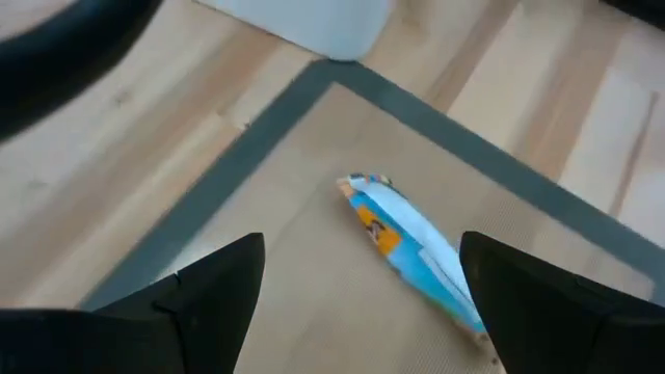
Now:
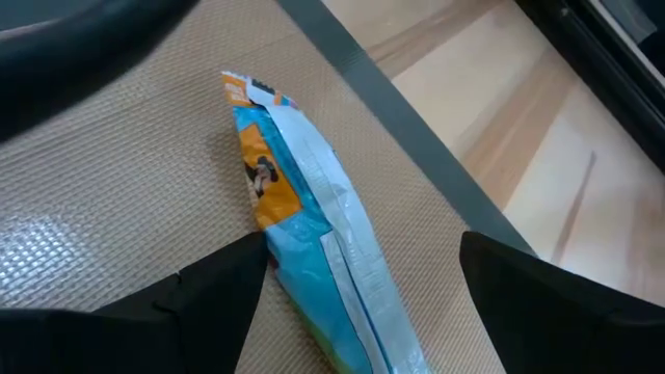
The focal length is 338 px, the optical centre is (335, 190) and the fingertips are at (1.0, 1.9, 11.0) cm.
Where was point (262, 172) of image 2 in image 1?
[375, 227]
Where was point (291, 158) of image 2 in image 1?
[388, 215]
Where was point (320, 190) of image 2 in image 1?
[409, 227]
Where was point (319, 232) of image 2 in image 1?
[416, 250]
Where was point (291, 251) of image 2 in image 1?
[405, 264]
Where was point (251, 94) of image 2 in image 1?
[353, 185]
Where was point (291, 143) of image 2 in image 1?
[385, 207]
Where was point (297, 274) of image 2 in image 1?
[413, 274]
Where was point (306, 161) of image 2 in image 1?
[396, 214]
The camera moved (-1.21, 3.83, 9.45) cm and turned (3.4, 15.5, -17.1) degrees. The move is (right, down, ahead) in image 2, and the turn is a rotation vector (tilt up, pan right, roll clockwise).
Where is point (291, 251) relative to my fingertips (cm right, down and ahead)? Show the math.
Match in image 1: (405, 264)
Lens distortion: small
Corrected for the turn = (405, 264) rotated by (-3.4, -15.5, 17.1) degrees = (286, 288)
Shift in y = 288 - 251 = 37 px
Pixels from centre = 288 - 190 = 98 px
Depth = (focal length * move down - pixels from centre * move ahead) / shift = (338 * 3.83 - 98 * 9.45) / 37 = (1294.54 - 926.1) / 37 = 368.44 / 37 = 10.0 cm
Right of the camera = (x - centre x) * depth / focal length = (291 - 335) * 10.0 / 338 = -1.3 cm
Down from the camera = (y - centre y) * depth / focal length = (251 - 190) * 10.0 / 338 = 1.8 cm
From the fingertips = (right, down, depth) - fingertips = (-1.3, 1.8, 10.0) - (1.0, 1.9, 11.0) = (-2.3, -0.1, -1.0) cm
Between the fingers? maybe
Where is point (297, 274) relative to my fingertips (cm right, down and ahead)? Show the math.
Match in image 1: (413, 274)
Lens distortion: small
Corrected for the turn = (413, 274) rotated by (-3.4, -15.5, 17.1) degrees = (291, 300)
Shift in y = 300 - 274 = 26 px
Pixels from centre = 300 - 190 = 110 px
Depth = (focal length * move down - pixels from centre * move ahead) / shift = (338 * 3.83 - 110 * 9.45) / 26 = (1294.54 - 1039.5) / 26 = 255.04 / 26 = 9.8 cm
Right of the camera = (x - centre x) * depth / focal length = (297 - 335) * 9.8 / 338 = -1.1 cm
Down from the camera = (y - centre y) * depth / focal length = (274 - 190) * 9.8 / 338 = 2.4 cm
From the fingertips = (right, down, depth) - fingertips = (-1.1, 2.4, 9.8) - (1.0, 1.9, 11.0) = (-2.1, 0.5, -1.2) cm
Between the fingers? maybe
